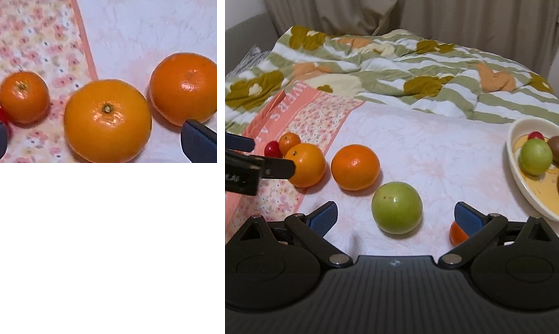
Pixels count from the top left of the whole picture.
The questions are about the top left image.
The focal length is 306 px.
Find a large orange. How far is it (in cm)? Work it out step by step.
Location: (107, 122)
Opposite edges: (63, 123), (152, 123)
Span in the image = 152 - 63 = 89 px
Physical span: about 5.8 cm
Distance from the camera = focal length * physical span / span in the image = 306 * 5.8 / 89 = 19.9 cm
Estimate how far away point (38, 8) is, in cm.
28.8
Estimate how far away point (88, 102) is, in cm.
18.8
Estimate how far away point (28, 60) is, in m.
0.252
